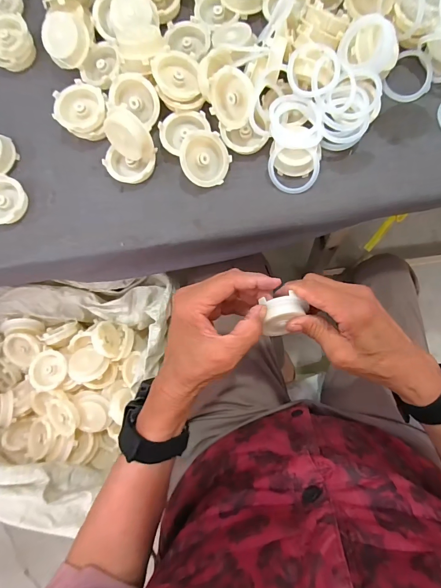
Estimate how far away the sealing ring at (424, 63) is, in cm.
39.5
